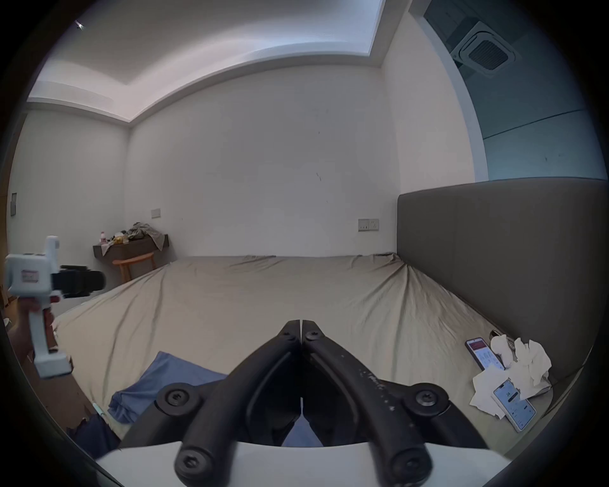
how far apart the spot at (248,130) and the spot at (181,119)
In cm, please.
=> Measured in 3D, the distance from the spot at (248,130) to the spot at (181,119) is 93.6 centimeters.
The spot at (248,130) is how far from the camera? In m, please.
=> The spot at (248,130) appears at a camera distance of 1.347 meters.
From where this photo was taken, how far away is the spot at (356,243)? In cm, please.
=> The camera is separated from the spot at (356,243) by 144.5 centimeters.
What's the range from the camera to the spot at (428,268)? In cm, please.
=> In this image, the depth of the spot at (428,268) is roughly 86.9 centimeters.
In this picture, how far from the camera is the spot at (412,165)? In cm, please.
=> The depth of the spot at (412,165) is 107.0 centimeters.
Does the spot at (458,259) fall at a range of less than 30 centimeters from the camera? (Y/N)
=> N
